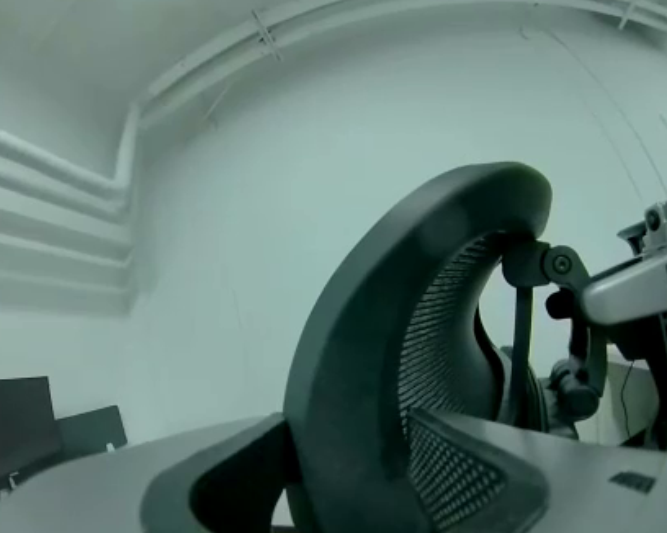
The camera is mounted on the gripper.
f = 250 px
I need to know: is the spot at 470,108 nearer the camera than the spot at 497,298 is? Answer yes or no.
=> no
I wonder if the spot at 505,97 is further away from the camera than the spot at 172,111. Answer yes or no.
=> no
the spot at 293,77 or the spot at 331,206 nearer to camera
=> spot at 331,206
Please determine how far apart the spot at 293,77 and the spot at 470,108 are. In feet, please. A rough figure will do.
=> 4
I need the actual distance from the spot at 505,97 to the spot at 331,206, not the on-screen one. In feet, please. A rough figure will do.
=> 4
